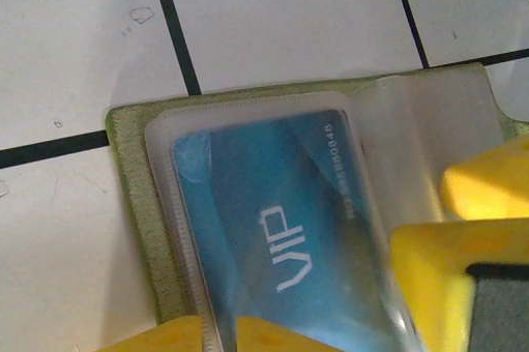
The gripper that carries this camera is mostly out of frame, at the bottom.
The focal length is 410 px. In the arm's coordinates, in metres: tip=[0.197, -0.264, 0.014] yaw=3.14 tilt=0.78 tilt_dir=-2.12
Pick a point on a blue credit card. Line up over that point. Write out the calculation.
Blue credit card: pixel (277, 204)
Going straight down, the gripper lands at: (214, 337)
Gap right in the image ~ 0.016 m
Gap up in the image ~ 0.032 m
Image right, in the arm's axes = (cos(yaw), sin(yaw)) = (cos(3.14), sin(3.14)) = (-1.000, 0.002)
Image up, in the arm's axes = (-sin(yaw), cos(yaw)) = (-0.002, -1.000)
Move = gap right * image right + gap up * image up = 0.016 * (-1.000, 0.002) + 0.032 * (-0.002, -1.000) = (-0.016, -0.032) m
New position = tip + move = (0.197, -0.264) + (-0.016, -0.032) = (0.181, -0.296) m
Distance to move = sqrt((-0.016)**2 + (-0.032)**2) = 0.036 m
Lined up already (within 0.02 m)? 0.036 >= 0.02, so no
